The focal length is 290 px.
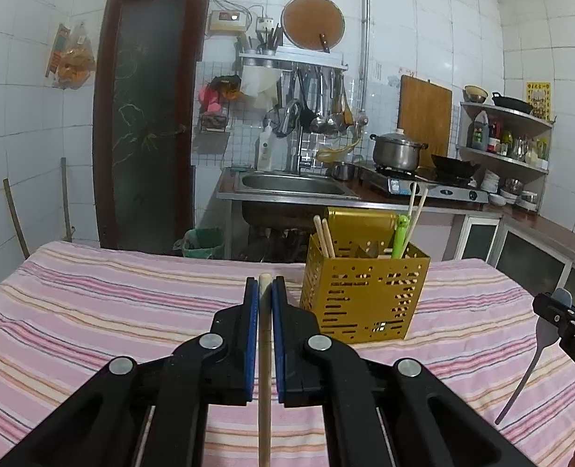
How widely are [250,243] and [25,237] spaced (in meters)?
1.232

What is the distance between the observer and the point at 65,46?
101.3cm

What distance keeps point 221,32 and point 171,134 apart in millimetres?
646

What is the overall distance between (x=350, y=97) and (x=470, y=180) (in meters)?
0.845

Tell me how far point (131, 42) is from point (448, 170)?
193.7cm

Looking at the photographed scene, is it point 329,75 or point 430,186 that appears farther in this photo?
point 329,75

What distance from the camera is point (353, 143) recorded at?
158.7 cm

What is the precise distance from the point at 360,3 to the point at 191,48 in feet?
3.494

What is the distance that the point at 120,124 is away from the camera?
138.3cm

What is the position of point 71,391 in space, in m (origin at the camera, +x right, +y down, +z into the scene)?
(-0.220, 0.173, 0.205)

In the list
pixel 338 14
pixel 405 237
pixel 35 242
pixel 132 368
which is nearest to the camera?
pixel 132 368

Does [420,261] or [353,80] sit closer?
[420,261]

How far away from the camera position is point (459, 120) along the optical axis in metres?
1.681

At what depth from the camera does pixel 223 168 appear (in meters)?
1.556

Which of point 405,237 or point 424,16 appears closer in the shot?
point 405,237

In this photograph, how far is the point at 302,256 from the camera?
4.920 feet

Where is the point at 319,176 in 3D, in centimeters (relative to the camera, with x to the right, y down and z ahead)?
(17.8, -31.1, 155.4)

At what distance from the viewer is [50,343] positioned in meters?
0.250

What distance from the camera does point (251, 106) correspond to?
1.390 meters

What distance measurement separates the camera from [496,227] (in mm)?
1343

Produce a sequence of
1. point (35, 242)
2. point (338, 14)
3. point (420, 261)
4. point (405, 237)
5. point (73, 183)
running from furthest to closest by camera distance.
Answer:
point (73, 183) → point (338, 14) → point (35, 242) → point (405, 237) → point (420, 261)

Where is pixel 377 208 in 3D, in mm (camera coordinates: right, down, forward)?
(371, -99, 1149)

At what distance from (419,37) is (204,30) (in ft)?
4.468
